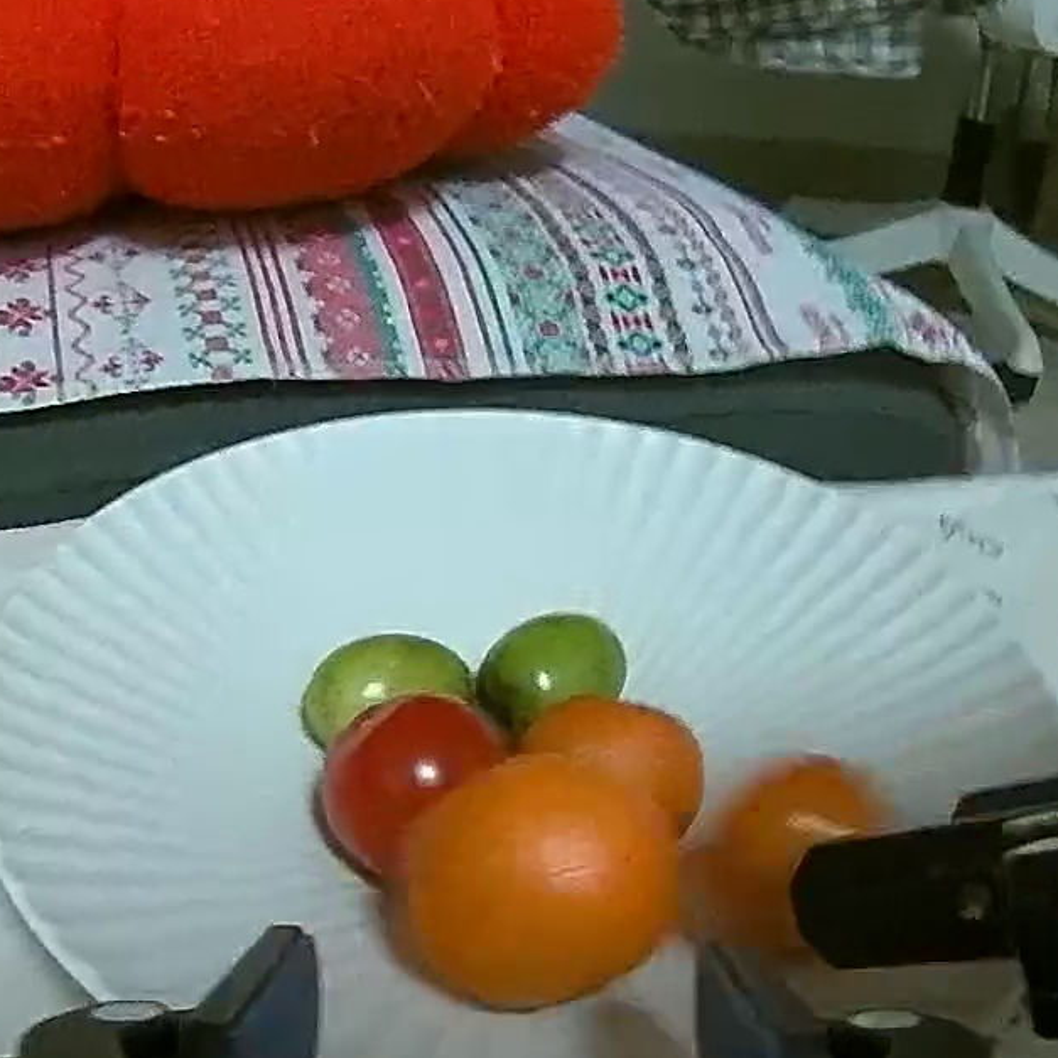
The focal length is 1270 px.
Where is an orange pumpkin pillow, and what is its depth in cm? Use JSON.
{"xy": [228, 37], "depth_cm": 33.0}
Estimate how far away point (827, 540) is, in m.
0.301
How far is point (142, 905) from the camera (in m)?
0.196
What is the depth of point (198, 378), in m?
0.349
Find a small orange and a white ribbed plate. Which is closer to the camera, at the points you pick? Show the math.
Small orange: at (539, 874), depth ≈ 20.0 cm
White ribbed plate: at (144, 768), depth ≈ 23.2 cm
Compare the depths: 20.0 < 23.2
Answer: small orange
